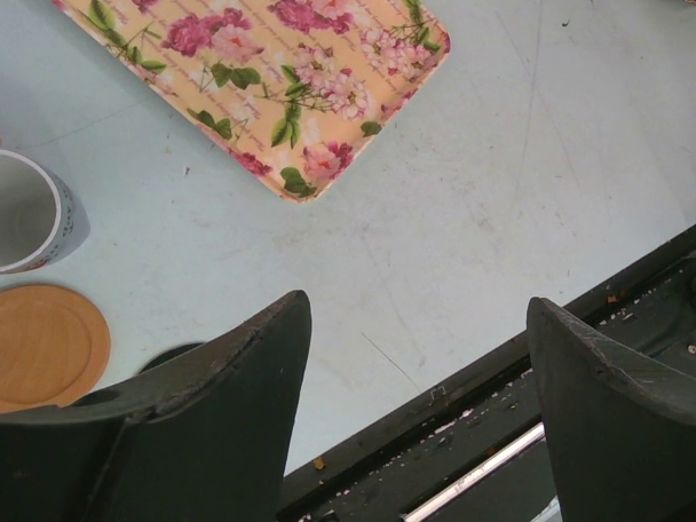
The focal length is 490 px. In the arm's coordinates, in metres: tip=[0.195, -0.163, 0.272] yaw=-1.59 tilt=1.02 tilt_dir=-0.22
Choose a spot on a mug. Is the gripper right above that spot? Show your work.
Mug: at (9, 215)
Where the gripper would land: (319, 302)
Gap right in the picture ≈ -0.207 m
Gap up in the picture ≈ 0.058 m
Picture right, in the arm's axes = (cos(yaw), sin(yaw)) = (cos(-1.59), sin(-1.59)) = (-0.019, -1.000)
Picture up, in the arm's axes = (-sin(yaw), cos(yaw)) = (1.000, -0.019)
Move = gap right × picture right + gap up × picture up = -0.207 × (-0.019, -1.000) + 0.058 × (1.000, -0.019) = (0.062, 0.206) m
Target = tip + move = (0.195, -0.163) + (0.062, 0.206) = (0.257, 0.043) m
Length of the move = √(0.062² + 0.206²) = 0.215 m
Lined up (within 0.02 m)? 0.215 ≥ 0.02, so no
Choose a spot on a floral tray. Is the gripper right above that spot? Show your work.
Floral tray: at (289, 57)
Where the gripper would land: (319, 302)
Gap right in the picture ≈ -0.030 m
Gap up in the picture ≈ 0.200 m
Picture right, in the arm's axes = (cos(yaw), sin(yaw)) = (cos(-1.59), sin(-1.59)) = (-0.019, -1.000)
Picture up, in the arm's axes = (-sin(yaw), cos(yaw)) = (1.000, -0.019)
Move = gap right × picture right + gap up × picture up = -0.030 × (-0.019, -1.000) + 0.200 × (1.000, -0.019) = (0.201, 0.026) m
Target = tip + move = (0.195, -0.163) + (0.201, 0.026) = (0.396, -0.137) m
Length of the move = √(0.201² + 0.026²) = 0.203 m
Lined up (within 0.02 m)? 0.203 ≥ 0.02, so no
